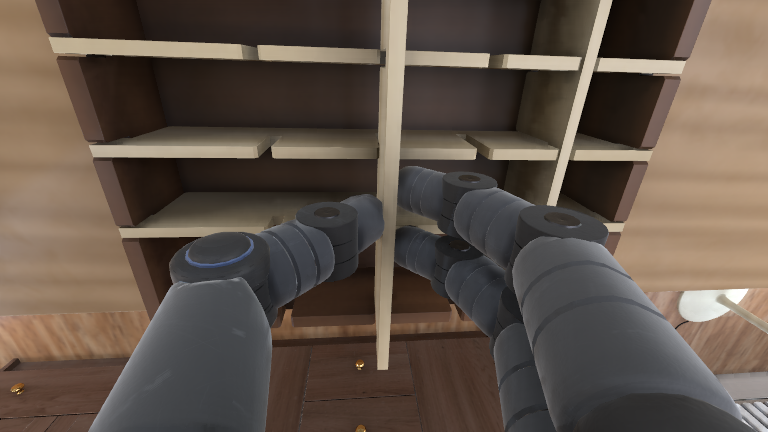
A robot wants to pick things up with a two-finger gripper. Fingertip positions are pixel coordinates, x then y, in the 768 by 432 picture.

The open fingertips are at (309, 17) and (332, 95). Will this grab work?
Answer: Yes

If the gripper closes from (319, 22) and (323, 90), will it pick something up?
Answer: Yes

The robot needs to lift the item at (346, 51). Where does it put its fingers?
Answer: [[323, 27], [325, 85]]

